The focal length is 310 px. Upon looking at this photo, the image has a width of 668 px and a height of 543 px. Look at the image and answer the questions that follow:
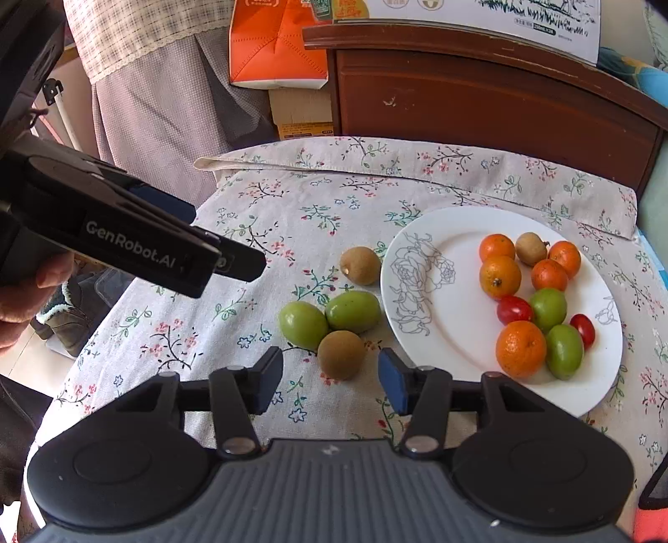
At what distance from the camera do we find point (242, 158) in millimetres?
374

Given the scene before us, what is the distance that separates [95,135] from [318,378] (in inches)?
25.08

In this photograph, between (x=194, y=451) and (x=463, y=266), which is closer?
(x=194, y=451)

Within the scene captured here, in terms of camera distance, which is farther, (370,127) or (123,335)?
(370,127)

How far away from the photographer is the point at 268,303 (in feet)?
0.749

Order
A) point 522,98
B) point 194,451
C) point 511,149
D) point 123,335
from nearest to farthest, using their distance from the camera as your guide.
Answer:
point 194,451, point 123,335, point 522,98, point 511,149

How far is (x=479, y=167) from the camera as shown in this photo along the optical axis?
30.2 cm

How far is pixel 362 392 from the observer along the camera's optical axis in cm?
17.6

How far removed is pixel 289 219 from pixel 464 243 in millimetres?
162

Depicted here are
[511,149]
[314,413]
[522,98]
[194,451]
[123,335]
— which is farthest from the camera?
[511,149]

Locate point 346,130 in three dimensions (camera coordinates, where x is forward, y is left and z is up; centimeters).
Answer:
(36.5, -2.2, 19.2)

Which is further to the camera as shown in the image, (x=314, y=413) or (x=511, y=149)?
(x=511, y=149)

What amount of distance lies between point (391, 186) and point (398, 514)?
32.7 centimetres

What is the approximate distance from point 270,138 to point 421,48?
36.8 cm

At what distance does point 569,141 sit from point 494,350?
0.292m

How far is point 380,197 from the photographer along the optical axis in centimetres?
31.1

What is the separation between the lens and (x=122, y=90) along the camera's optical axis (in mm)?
372

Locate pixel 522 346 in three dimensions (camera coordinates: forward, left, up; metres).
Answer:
(0.150, -0.110, -0.037)

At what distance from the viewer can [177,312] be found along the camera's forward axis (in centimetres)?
22.8

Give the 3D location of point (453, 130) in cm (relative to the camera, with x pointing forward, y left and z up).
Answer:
(31.3, -14.5, 17.6)

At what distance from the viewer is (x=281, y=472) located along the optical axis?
0.161 ft

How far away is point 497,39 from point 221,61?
0.414 m

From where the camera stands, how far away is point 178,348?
0.206 meters
